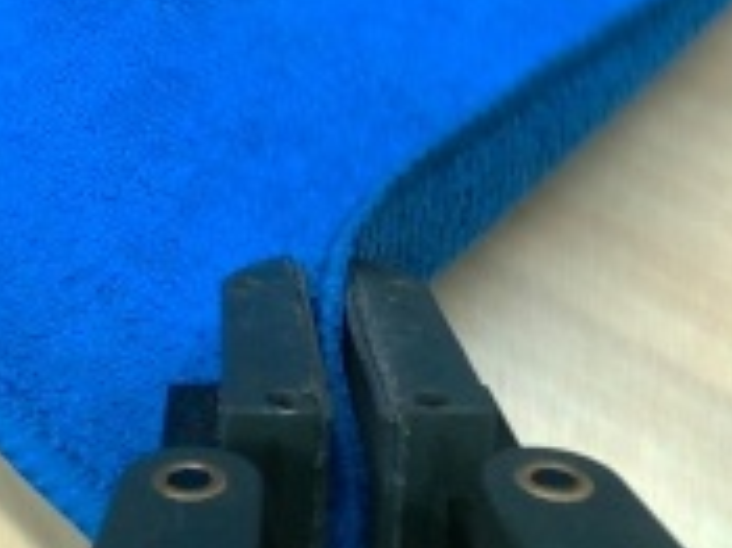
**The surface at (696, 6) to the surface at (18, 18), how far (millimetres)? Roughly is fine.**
120

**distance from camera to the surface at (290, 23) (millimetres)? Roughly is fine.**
164

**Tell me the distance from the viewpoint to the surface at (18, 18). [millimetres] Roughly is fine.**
168

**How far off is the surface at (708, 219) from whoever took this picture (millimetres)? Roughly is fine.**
150

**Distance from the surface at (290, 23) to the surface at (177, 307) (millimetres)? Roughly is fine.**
61

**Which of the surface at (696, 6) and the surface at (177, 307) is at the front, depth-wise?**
surface at (177, 307)

